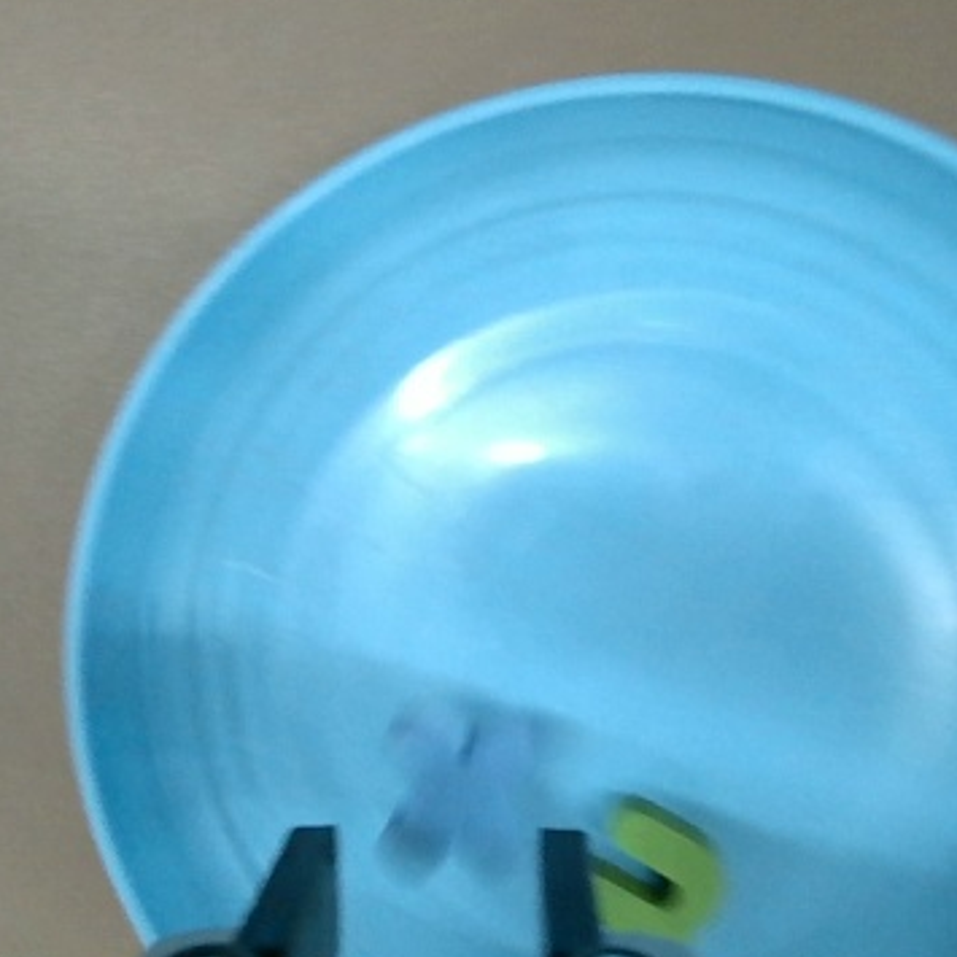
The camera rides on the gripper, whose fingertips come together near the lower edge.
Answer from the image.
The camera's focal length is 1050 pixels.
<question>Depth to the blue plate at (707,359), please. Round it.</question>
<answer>7 inches</answer>
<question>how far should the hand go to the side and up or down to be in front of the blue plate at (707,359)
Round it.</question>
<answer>2 inches to the right / 4 inches up</answer>
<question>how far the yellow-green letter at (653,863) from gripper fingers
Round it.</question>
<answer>2 inches</answer>
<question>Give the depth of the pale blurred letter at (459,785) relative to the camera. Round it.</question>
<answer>8 inches</answer>
